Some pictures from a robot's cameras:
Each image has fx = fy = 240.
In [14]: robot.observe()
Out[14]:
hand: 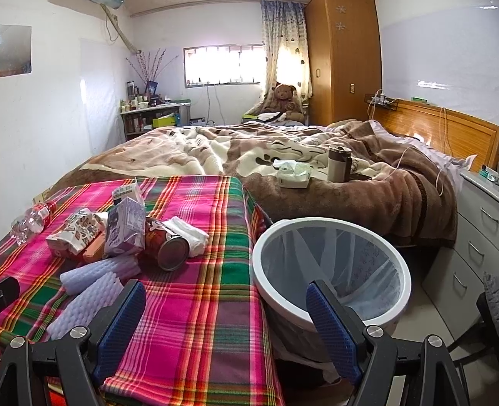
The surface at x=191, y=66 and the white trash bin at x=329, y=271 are 2.8 m apart.
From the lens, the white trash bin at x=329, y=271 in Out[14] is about 0.4 m away.
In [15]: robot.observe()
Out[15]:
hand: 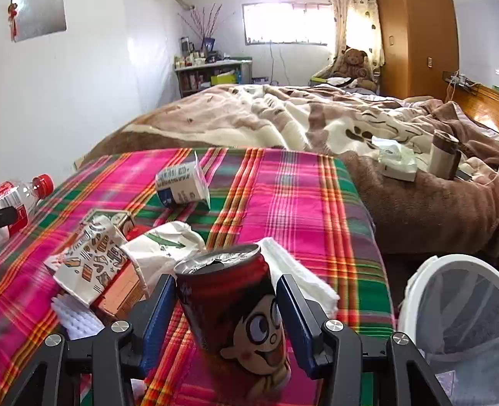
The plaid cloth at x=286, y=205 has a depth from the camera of 0.3 m.
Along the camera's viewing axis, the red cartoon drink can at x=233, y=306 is 0.1 m out.
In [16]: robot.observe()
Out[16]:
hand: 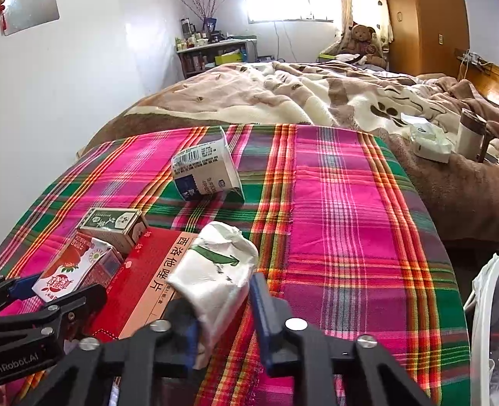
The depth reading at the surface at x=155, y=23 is 1.5 m.
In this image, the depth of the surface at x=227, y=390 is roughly 0.1 m.
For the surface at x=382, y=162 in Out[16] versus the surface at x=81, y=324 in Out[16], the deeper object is the surface at x=382, y=162 in Out[16].
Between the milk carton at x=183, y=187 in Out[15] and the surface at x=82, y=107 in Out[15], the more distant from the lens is the surface at x=82, y=107 in Out[15].
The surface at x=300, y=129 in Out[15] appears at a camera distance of 0.7 m.
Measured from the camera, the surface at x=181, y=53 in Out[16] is 2.0 m away.
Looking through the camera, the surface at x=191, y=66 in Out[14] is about 2.5 m away.
